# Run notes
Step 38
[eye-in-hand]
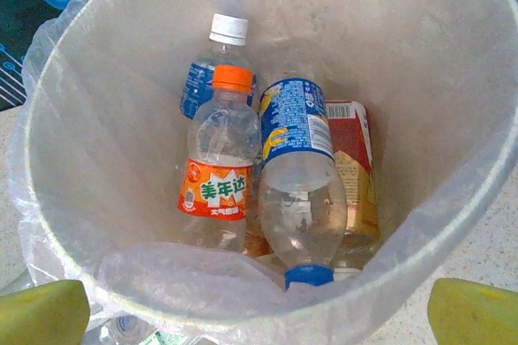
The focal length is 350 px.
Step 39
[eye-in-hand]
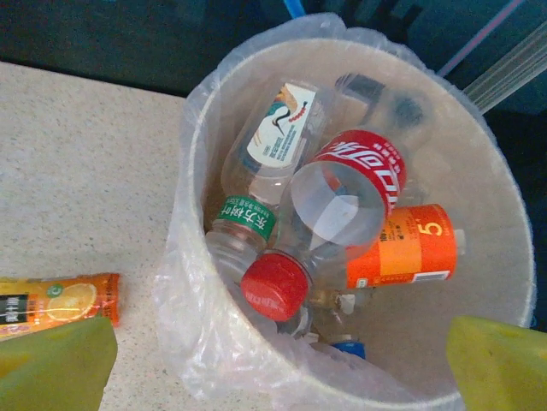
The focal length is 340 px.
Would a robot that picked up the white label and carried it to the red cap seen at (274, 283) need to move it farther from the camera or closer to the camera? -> closer
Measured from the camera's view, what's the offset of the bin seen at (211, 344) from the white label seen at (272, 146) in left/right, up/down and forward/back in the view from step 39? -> left by 3.1 centimetres, down by 11.3 centimetres, back by 6.0 centimetres
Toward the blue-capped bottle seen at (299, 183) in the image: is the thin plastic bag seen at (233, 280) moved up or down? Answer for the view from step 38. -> up
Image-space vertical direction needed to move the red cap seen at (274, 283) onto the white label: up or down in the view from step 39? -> up
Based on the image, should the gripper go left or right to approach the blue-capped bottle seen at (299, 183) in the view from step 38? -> right
